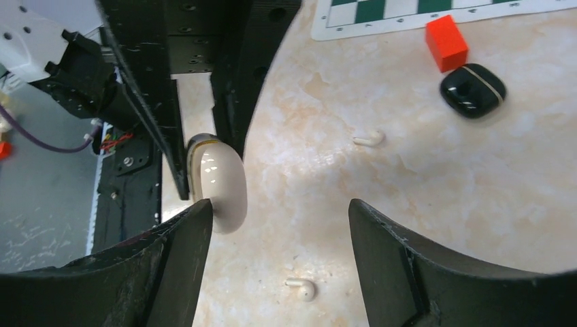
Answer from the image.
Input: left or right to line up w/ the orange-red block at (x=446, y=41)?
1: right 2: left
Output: 1: right
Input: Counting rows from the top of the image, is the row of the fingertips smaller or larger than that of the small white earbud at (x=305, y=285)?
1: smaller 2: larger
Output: 1: smaller
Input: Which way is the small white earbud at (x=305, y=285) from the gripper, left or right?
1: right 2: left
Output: 1: right
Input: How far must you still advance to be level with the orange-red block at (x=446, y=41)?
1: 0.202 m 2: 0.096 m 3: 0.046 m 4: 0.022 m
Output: 1: 0.202 m
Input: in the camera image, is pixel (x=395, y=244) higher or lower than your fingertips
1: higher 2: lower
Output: 2: lower
